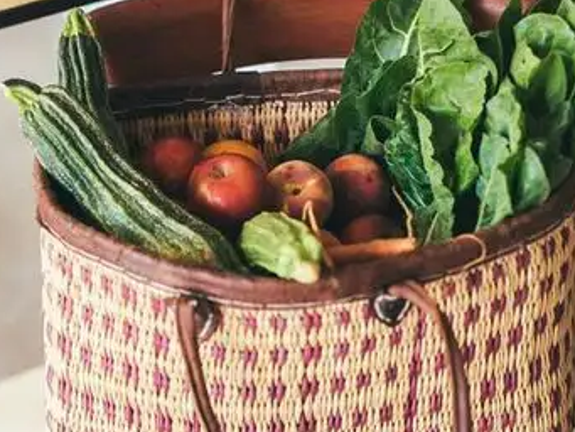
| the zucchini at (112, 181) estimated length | 0.24m |
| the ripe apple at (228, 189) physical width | 0.07m |
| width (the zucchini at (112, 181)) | 0.05m |
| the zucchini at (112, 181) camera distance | 1.86m |
